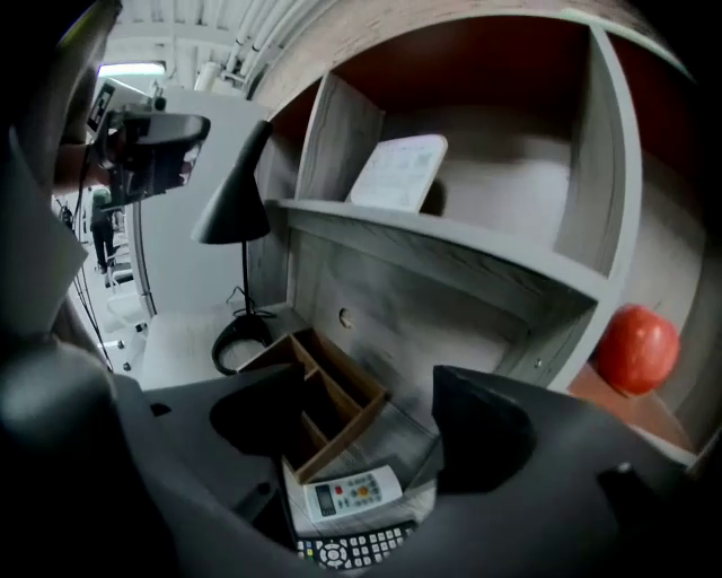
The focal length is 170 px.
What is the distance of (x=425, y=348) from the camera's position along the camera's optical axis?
0.26 m

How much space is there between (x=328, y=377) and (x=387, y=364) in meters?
0.13

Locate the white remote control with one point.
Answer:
[352, 493]

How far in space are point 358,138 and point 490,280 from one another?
0.977 feet

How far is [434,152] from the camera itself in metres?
0.15

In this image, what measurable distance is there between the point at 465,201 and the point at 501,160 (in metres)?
0.07

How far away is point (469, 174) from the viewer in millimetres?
180

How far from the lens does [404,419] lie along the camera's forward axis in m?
0.28

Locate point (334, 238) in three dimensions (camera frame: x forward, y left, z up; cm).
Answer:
(36.8, 6.8, 10.2)

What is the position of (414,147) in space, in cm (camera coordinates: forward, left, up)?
(16.5, -5.9, 16.3)

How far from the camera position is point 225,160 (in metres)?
0.48

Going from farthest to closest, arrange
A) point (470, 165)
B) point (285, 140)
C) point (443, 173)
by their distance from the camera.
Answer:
point (285, 140) > point (443, 173) > point (470, 165)

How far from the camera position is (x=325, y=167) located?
0.726ft

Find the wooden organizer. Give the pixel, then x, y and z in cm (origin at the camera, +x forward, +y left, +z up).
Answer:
[323, 395], at (25.0, 7.0, -18.6)

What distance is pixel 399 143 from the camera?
181 mm

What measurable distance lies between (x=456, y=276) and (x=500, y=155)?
0.17 meters

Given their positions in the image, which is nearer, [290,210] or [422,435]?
[422,435]

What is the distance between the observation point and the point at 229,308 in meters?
0.48

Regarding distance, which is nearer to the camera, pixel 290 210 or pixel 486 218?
pixel 486 218
